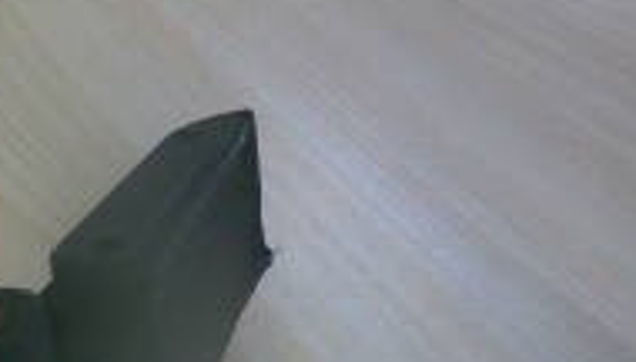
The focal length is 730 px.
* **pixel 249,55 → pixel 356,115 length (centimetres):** 4.0
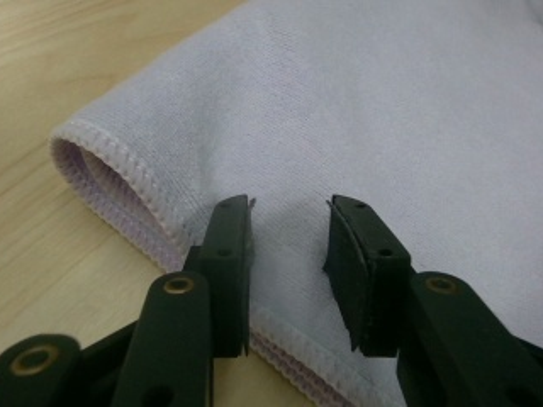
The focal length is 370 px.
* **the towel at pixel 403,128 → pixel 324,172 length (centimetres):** 5.0
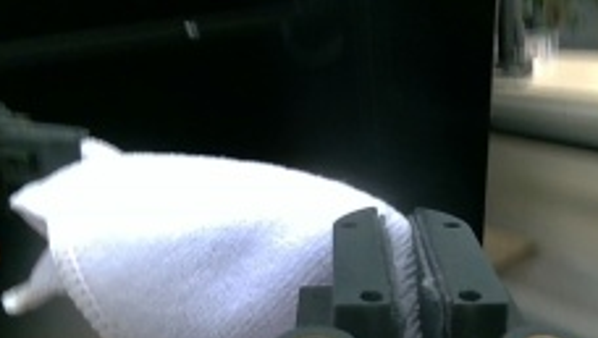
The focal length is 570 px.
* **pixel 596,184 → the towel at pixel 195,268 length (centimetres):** 161.1
